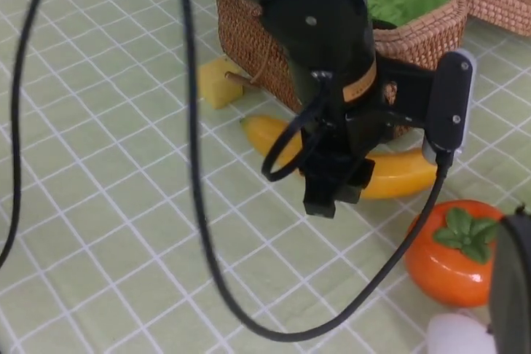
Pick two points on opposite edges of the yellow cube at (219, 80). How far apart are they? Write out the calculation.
Real size ≈ 4.7 cm
Edges: (210, 61), (229, 102)
Apparent size = √((229 − 210)² + (102 − 61)²) = 45 px
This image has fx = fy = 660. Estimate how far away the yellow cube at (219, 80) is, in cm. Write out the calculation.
Distance from the camera = focal length × real size ÷ apparent size = 660 × 4.7 ÷ 45 = 68.9 cm
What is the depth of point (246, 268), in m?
0.540
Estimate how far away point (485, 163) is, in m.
0.623
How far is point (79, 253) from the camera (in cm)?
55.7
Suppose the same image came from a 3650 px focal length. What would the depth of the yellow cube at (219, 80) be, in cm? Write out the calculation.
Distance from the camera = focal length × real size ÷ apparent size = 3650 × 4.7 ÷ 45 = 381.2 cm
